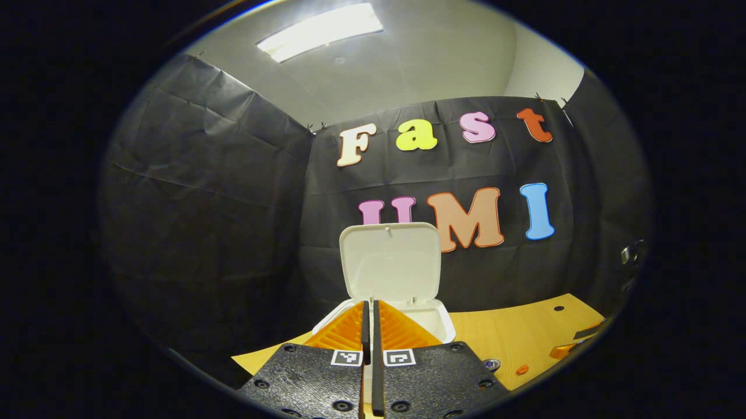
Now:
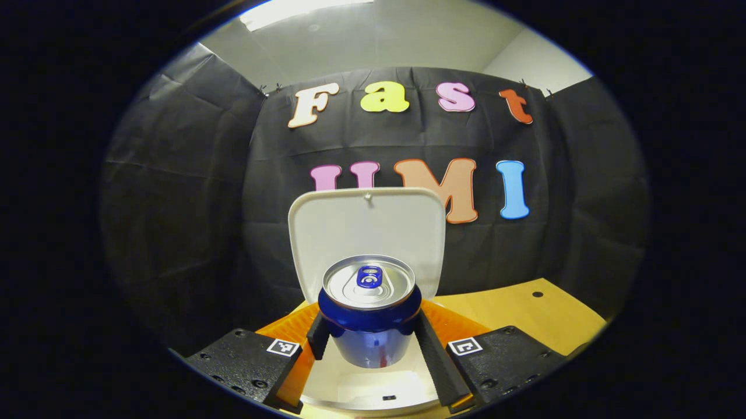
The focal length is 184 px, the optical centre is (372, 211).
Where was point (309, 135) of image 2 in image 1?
[355, 173]
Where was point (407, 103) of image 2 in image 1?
[435, 140]
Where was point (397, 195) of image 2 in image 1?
[407, 228]
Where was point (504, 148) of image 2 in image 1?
[526, 171]
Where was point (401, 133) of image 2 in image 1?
[433, 169]
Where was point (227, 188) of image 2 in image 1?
[287, 217]
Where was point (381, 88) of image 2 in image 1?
[412, 127]
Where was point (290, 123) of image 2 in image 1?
[339, 162]
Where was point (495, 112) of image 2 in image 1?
[515, 135]
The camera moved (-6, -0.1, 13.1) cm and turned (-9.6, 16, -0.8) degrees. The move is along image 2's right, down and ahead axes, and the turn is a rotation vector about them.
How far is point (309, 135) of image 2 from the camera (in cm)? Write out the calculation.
Same point in image 1: (355, 173)
Lens distortion: too large to triangulate
Depth by eye ≈ 76.4 cm
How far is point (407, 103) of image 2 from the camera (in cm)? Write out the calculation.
Same point in image 1: (435, 140)
Lens distortion: too large to triangulate
Depth by eye ≈ 70.1 cm
